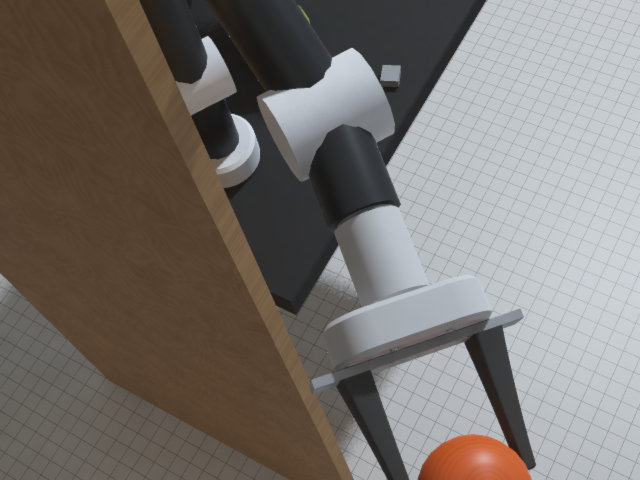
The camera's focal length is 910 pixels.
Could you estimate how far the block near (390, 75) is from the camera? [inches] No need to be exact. Roughly 39 in from the viewpoint.
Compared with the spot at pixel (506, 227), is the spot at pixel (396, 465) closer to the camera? yes
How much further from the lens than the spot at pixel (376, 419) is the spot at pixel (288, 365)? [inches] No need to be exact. About 17 in further away.
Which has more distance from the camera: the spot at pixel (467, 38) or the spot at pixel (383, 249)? The spot at pixel (467, 38) is more distant.
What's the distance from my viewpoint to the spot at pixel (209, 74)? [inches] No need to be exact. The spot at pixel (209, 74) sits about 33 in away.
